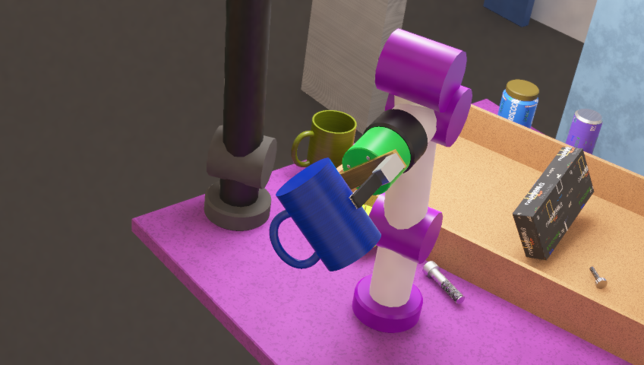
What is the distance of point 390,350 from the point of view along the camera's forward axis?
1.44 metres

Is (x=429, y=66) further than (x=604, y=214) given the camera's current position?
No

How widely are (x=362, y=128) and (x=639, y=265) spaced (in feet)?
6.99

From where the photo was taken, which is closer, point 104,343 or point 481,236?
point 481,236

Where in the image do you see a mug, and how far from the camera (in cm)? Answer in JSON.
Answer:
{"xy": [326, 139], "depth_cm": 171.3}

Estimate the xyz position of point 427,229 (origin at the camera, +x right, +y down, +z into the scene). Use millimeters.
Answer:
(145, 64, 1366)

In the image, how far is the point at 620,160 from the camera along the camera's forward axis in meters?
2.29

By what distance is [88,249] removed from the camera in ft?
9.86

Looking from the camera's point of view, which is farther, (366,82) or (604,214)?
(366,82)

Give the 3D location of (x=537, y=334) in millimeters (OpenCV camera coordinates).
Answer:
(327, 231, 1505)

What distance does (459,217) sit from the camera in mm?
1731

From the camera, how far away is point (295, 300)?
1500 millimetres

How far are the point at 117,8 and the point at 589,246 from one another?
10.284ft

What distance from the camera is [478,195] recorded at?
1.79m

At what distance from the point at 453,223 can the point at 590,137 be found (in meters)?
0.33

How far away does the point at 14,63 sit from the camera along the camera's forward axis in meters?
3.88

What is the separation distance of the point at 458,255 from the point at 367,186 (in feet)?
1.77

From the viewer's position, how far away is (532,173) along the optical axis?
74.02 inches
